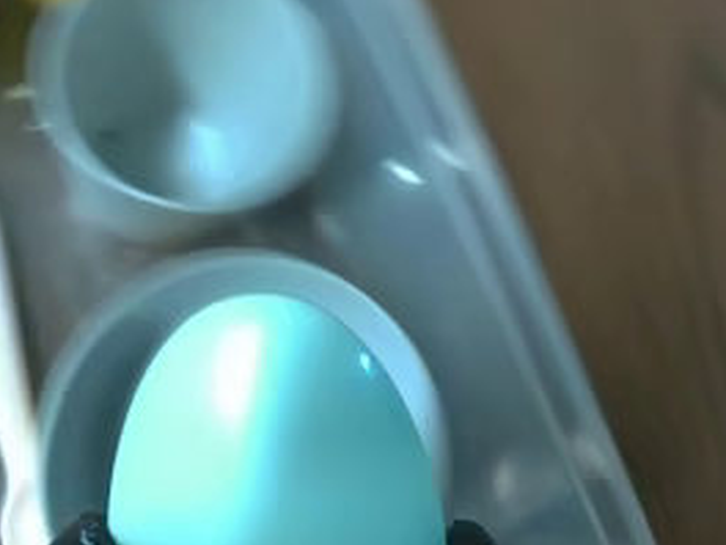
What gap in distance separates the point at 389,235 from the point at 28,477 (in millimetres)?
144

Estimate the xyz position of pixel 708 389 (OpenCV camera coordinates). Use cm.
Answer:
(14.5, 5.0, 39.5)

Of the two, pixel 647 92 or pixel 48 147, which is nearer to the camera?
pixel 48 147

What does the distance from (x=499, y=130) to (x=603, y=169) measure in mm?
51

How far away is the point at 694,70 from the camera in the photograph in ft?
1.38

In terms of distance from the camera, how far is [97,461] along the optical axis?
0.847 feet

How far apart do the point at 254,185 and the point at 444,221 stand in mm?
73

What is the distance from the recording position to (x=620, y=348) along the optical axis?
383 millimetres

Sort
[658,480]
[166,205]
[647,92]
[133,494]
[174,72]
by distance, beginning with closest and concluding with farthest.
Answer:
[133,494] < [166,205] < [174,72] < [658,480] < [647,92]

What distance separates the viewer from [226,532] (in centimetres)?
8.0

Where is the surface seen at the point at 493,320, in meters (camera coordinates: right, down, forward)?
(0.043, 0.016, 0.303)

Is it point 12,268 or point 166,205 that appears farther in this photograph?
point 12,268

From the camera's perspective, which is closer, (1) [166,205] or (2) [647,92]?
(1) [166,205]

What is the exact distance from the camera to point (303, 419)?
80 mm

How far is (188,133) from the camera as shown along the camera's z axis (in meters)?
0.31

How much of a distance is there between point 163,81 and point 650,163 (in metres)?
0.22

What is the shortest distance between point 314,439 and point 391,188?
22.8cm

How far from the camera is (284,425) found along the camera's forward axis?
79 millimetres

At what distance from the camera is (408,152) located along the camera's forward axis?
293mm

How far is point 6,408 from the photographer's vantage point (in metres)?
0.28

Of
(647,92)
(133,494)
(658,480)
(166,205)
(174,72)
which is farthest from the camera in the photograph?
(647,92)

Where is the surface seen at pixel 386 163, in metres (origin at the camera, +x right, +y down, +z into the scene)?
(0.007, -0.036, 0.300)

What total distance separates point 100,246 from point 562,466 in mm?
176
